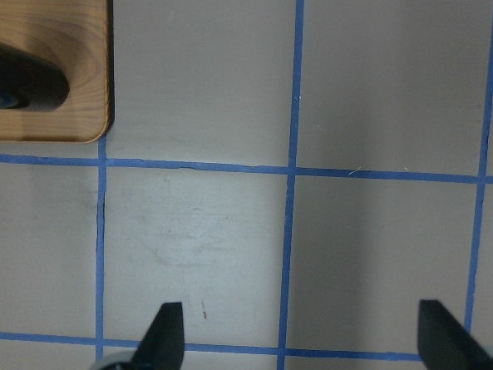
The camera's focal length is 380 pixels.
Relative to the jaws and in their own frame, the bottle is 26.4 centimeters to the left, 12.3 centimeters up and 26.6 centimeters forward.
